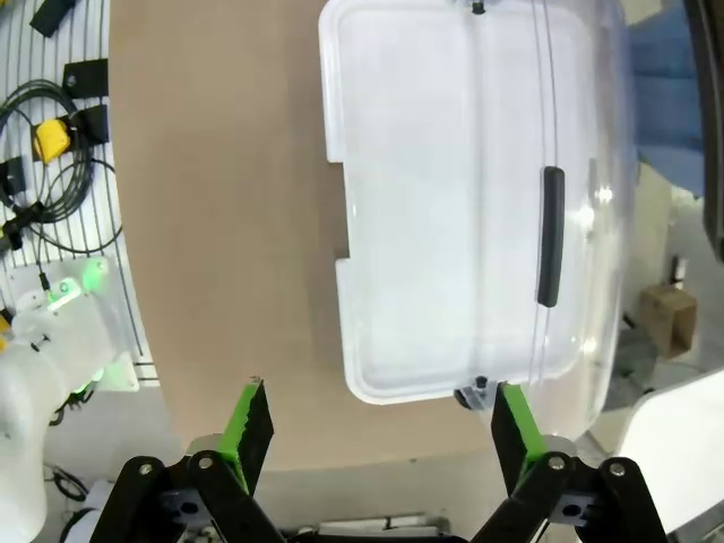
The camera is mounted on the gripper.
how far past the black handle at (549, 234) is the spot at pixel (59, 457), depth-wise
136.0 cm.
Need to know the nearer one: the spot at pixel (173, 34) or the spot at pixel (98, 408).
The spot at pixel (173, 34).
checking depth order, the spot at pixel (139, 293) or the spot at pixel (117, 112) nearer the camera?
The spot at pixel (117, 112).
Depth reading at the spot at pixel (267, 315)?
45.7 cm.
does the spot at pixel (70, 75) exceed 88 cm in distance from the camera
No.
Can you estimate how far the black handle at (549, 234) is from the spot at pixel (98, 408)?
195.0 cm.
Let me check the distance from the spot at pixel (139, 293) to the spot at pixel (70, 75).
37.2 cm.
